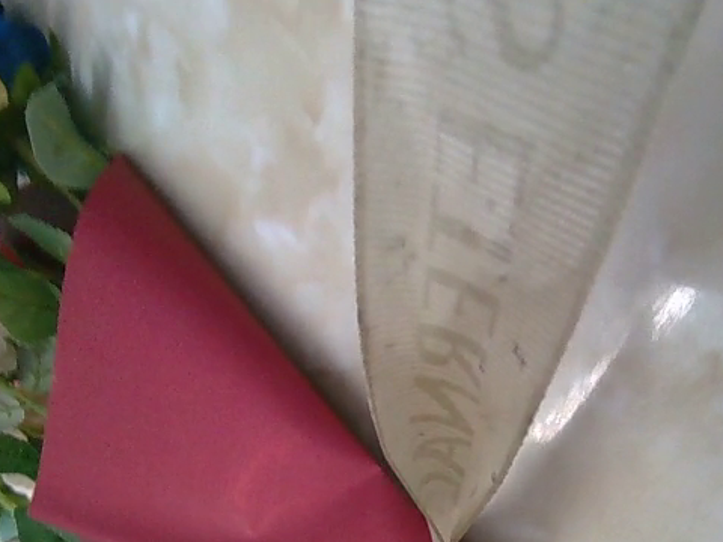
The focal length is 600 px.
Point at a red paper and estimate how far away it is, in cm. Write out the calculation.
Pixel: (225, 502)
Opposite edges: (62, 527), (278, 349)
Size in pixels = √((278 − 62)² + (527 − 349)²) = 280 px
Physical size ≈ 10.1 cm
Distance from the camera = focal length × physical size / size in pixels = 600 × 10.1 / 280 = 21.6 cm
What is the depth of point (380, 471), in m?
0.20
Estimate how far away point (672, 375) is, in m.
0.15
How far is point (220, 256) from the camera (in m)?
0.21
